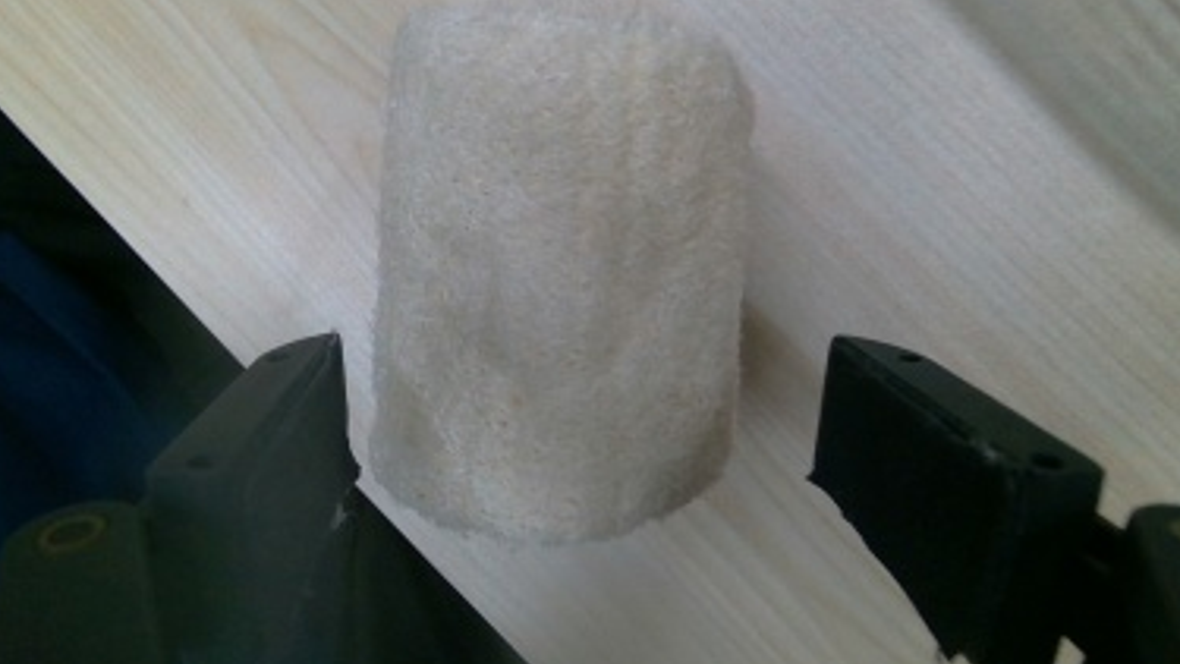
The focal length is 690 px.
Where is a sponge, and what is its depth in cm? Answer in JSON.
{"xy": [564, 146], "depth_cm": 9.3}
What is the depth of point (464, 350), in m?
0.101
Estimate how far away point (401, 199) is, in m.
0.106
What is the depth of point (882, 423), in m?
0.084
